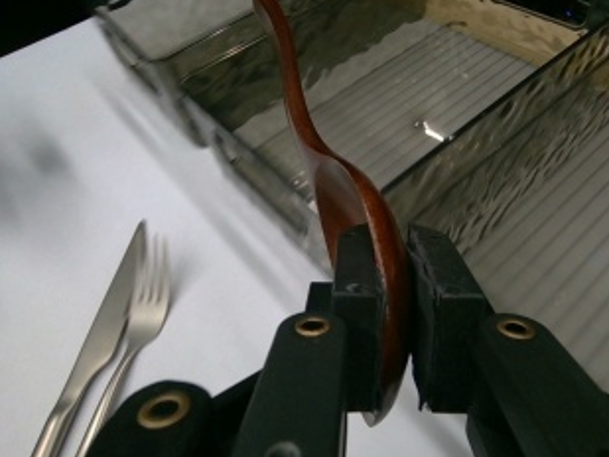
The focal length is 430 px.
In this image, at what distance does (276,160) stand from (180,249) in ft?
0.302

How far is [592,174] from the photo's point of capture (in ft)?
0.827

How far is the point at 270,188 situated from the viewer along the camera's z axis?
23.1cm

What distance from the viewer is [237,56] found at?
299mm

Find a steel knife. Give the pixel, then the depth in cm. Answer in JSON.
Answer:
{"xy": [97, 335], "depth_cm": 25.6}

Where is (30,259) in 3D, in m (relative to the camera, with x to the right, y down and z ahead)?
(-0.185, 0.021, 0.309)

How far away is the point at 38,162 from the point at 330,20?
0.860 ft

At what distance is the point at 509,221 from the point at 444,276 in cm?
19.7

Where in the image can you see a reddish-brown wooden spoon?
[338,188]

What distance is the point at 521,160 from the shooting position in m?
0.226

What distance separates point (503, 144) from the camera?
0.712 feet

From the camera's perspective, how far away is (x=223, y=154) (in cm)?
27.6

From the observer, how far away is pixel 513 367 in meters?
0.057

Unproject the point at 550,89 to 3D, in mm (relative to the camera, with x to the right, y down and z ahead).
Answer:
(134, -75, 219)

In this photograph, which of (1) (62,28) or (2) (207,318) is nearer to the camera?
(2) (207,318)

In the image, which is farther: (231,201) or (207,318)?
(231,201)

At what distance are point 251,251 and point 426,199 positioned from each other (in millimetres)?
116

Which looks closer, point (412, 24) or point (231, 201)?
point (231, 201)

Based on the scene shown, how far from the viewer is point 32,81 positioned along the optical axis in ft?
1.481
